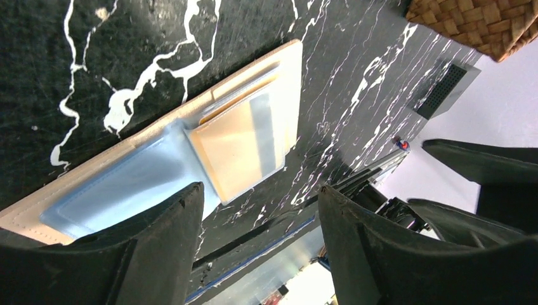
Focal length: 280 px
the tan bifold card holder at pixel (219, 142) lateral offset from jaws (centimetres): 2 to the left
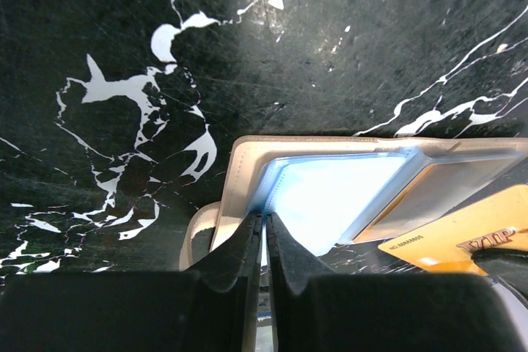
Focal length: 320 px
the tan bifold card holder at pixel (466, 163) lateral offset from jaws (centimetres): 10 to the right
